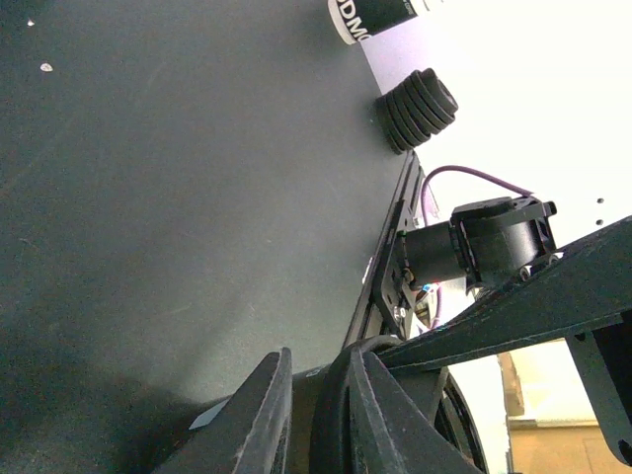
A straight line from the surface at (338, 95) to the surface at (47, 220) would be 312 mm long.
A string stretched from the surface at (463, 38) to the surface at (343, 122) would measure 315 mm.
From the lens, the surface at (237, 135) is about 228 mm away.
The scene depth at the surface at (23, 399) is 110 mm.
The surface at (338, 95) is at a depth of 385 mm.
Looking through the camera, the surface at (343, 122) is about 377 mm away.
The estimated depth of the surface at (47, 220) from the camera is 127 mm.
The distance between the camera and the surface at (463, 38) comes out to 557 mm.
